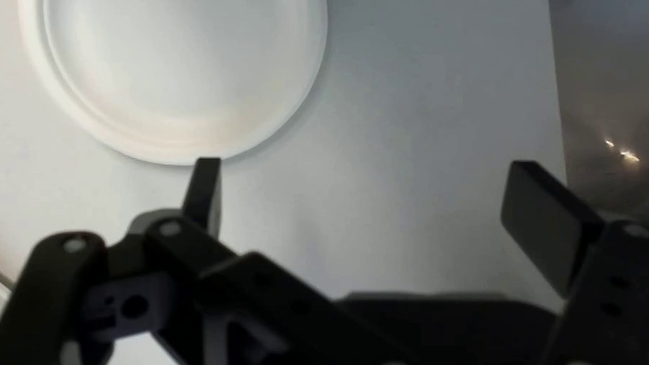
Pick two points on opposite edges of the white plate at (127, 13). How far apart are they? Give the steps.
Actual size ≈ 15.1 cm
Edge pixels: (19, 13), (325, 13)
Size in pixels = 325 − 19 = 306 px
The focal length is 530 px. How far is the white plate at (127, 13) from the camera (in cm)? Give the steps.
Distance = focal length × actual size ÷ size in pixels = 530 × 15.1 ÷ 306 = 26.2 cm
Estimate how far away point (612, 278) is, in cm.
9.2
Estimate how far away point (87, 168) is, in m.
0.304
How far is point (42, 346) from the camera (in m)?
0.081
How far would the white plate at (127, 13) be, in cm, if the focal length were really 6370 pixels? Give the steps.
Distance = focal length × actual size ÷ size in pixels = 6370 × 15.1 ÷ 306 = 314.3 cm
